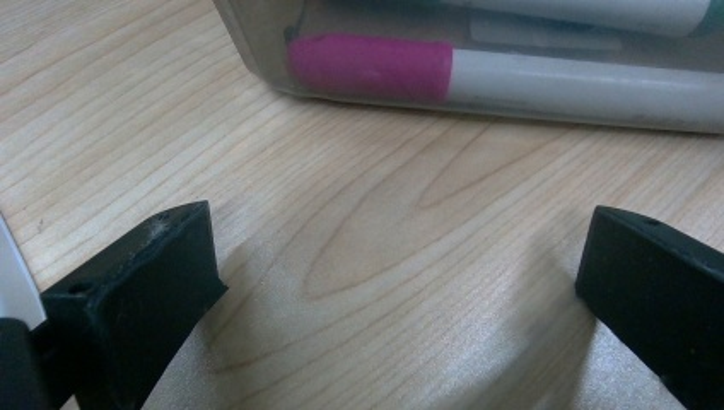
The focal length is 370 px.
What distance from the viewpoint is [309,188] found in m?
0.110

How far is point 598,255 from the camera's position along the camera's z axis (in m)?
0.080

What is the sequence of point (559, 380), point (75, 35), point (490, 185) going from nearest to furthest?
point (559, 380), point (490, 185), point (75, 35)

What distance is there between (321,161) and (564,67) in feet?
0.245

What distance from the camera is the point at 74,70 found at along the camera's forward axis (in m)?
0.127

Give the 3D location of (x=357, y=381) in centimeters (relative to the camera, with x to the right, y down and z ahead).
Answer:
(-0.1, 4.3, 8.9)

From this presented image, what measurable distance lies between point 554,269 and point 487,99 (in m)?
0.051

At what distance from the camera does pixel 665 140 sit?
0.118 m

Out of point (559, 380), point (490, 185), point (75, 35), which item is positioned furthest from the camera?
point (75, 35)

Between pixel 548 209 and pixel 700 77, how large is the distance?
5.5 cm

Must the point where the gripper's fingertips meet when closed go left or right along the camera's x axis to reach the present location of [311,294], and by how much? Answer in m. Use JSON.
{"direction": "left", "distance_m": 0.023}

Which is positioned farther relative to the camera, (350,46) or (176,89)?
(176,89)

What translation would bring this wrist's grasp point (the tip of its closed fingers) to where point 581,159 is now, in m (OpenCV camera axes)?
(0.059, -0.022, 0.002)

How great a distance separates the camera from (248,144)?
116 mm

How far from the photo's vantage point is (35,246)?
0.335 feet

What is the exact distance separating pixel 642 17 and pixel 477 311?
0.084m

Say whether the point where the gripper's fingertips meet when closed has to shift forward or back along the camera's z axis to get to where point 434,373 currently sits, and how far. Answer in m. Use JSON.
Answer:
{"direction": "back", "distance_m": 0.023}

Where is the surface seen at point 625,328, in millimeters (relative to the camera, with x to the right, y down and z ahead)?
(53, 25, 74)

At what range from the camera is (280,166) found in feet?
0.370

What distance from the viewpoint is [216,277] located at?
0.288ft

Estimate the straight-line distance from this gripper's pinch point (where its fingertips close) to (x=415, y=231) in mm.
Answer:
10

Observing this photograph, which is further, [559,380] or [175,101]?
[175,101]

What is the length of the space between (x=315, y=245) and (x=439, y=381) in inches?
1.85

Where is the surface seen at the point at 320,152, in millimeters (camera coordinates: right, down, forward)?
(-13, -16, 115)

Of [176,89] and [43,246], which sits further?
[176,89]

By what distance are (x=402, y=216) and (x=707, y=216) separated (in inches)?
3.54

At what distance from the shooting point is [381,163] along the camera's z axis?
0.114 meters
